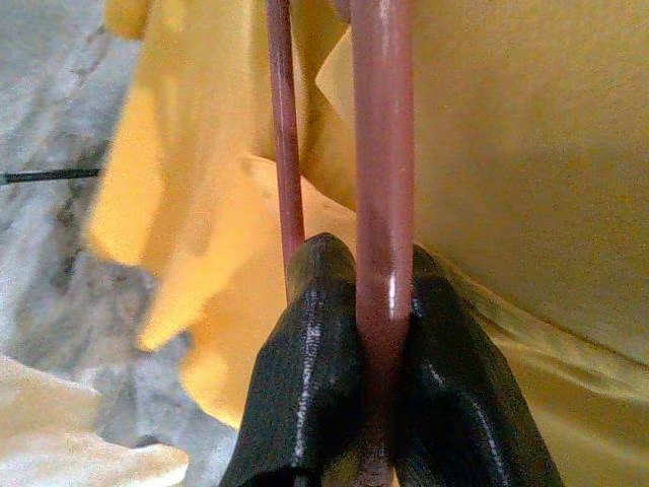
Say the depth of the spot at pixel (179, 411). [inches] Around 26.9 inches.
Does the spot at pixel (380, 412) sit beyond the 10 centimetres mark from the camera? no
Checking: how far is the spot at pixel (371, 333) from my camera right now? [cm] The camera is 6.1 centimetres from the spot at pixel (371, 333).
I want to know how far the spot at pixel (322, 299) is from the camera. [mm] Close to 64 millimetres.
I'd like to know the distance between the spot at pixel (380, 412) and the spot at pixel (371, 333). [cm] Somewhere around 1.2 centimetres.
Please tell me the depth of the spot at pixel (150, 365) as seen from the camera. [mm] 693 millimetres.
